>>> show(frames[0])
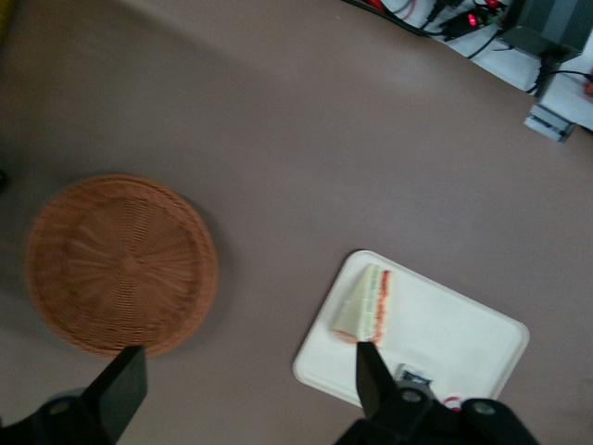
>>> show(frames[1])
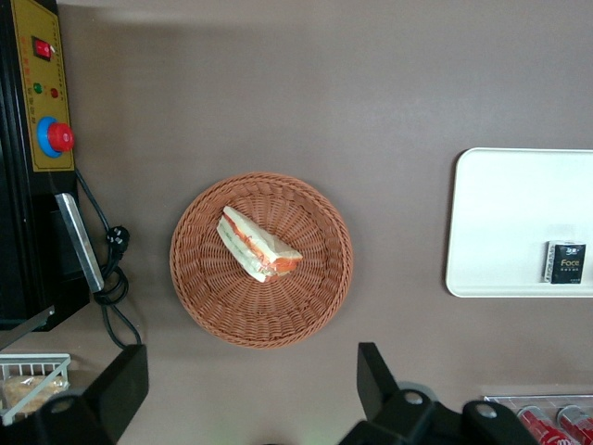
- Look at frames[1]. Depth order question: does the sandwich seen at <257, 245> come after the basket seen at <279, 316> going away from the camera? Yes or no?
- no
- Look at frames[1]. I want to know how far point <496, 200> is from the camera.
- It's roughly 62.6 centimetres from the lens.
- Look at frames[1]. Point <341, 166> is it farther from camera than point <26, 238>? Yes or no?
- yes
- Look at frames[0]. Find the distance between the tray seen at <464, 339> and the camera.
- Looks like 66.1 centimetres.
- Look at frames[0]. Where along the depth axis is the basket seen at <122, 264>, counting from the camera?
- The depth is 59.7 centimetres.
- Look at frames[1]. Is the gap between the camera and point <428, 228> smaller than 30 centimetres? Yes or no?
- no
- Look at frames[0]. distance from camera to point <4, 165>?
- 57.7 centimetres, roughly.
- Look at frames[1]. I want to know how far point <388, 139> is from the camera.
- Around 60.6 centimetres.
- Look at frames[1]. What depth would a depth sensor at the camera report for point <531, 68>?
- Looks like 59.3 centimetres.
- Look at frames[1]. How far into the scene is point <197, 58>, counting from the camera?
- Around 57.5 centimetres.
